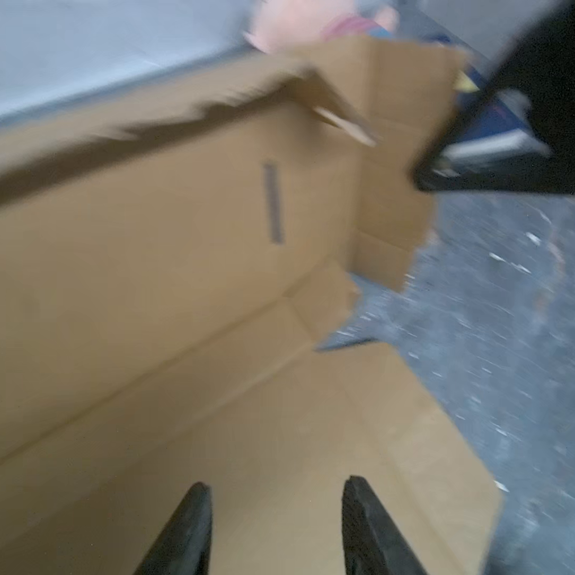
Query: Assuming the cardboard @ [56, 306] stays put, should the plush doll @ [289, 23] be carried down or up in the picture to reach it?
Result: Down
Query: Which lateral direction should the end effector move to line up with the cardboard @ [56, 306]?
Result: Left
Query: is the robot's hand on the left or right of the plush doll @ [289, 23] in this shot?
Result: Left
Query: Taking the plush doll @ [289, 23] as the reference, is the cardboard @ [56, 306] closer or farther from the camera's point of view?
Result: Closer
